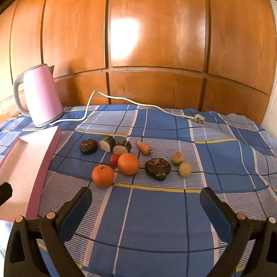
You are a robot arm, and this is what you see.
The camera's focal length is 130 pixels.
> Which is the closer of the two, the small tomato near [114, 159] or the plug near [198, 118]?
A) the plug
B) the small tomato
B
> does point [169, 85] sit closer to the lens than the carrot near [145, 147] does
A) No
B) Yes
A
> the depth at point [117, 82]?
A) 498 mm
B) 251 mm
A
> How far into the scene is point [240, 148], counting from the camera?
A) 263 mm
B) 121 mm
A
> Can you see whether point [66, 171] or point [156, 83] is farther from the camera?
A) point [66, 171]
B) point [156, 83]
B
